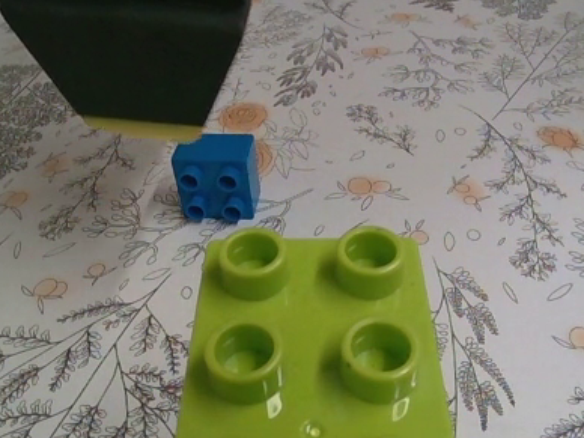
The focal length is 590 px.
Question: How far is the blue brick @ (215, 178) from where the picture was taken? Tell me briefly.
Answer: Roughly 24.1 centimetres.

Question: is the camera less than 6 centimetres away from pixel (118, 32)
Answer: No.

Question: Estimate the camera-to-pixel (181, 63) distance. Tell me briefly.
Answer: It's roughly 15.4 centimetres from the lens.

